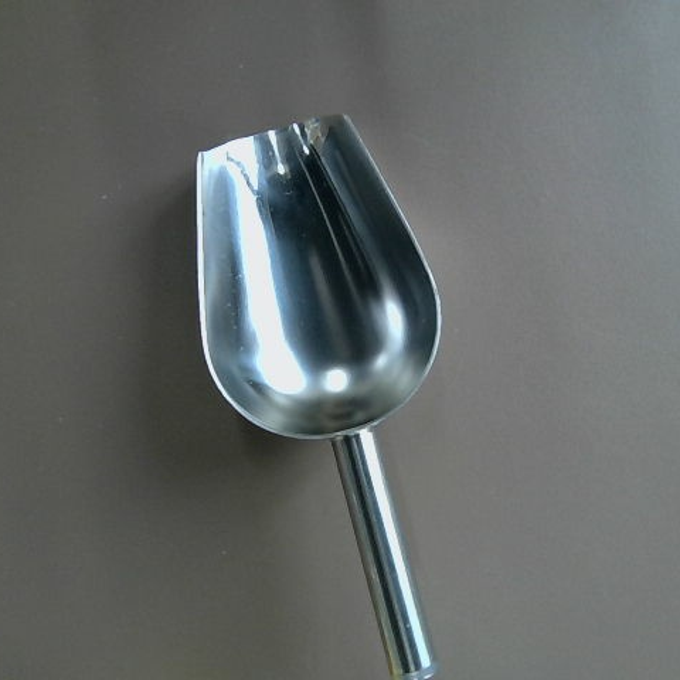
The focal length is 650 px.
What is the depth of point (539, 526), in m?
0.299
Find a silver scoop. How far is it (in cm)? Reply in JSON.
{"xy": [319, 310], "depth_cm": 28.4}
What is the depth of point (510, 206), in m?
0.303
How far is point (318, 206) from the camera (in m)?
0.292
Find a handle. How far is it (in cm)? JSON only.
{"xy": [391, 588], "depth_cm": 24.9}
